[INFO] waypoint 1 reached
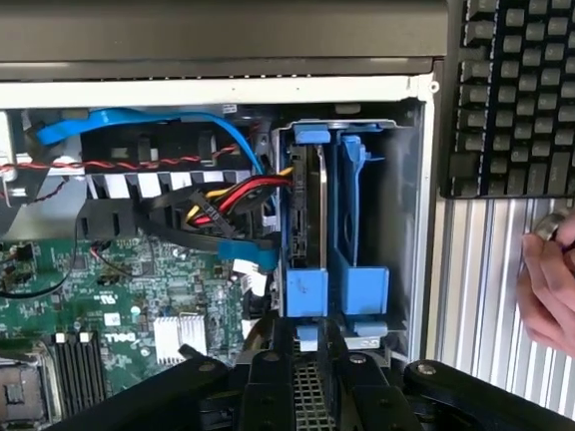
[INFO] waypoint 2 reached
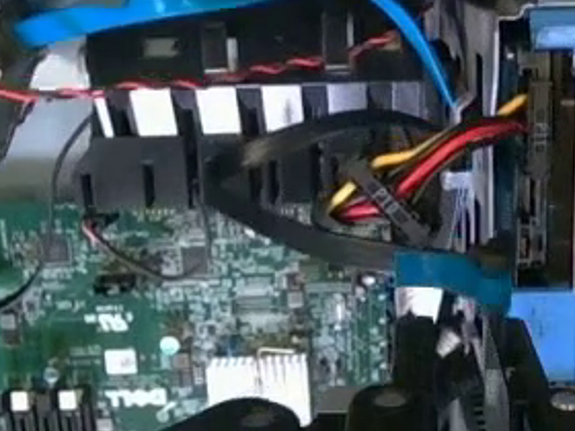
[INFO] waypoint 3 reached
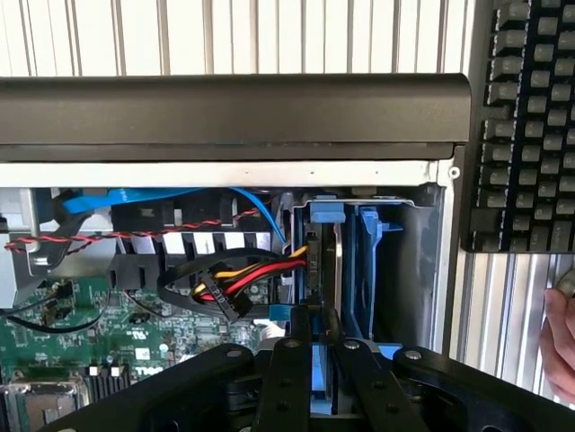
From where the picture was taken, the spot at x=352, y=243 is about 8.5 inches away.
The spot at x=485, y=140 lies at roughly 11.7 inches from the camera.
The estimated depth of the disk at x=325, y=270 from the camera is 7.2 inches.
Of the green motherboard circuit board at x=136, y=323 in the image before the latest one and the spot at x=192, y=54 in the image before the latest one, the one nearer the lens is the spot at x=192, y=54 in the image before the latest one.
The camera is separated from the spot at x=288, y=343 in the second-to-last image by 14.9 inches.
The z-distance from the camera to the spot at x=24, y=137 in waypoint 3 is 6.1 inches.
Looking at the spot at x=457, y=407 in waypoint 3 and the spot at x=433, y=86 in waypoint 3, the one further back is the spot at x=433, y=86 in waypoint 3.
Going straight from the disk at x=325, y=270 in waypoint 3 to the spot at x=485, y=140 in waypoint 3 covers 8.2 inches.
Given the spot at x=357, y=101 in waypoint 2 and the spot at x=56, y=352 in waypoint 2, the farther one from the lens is the spot at x=56, y=352 in waypoint 2.
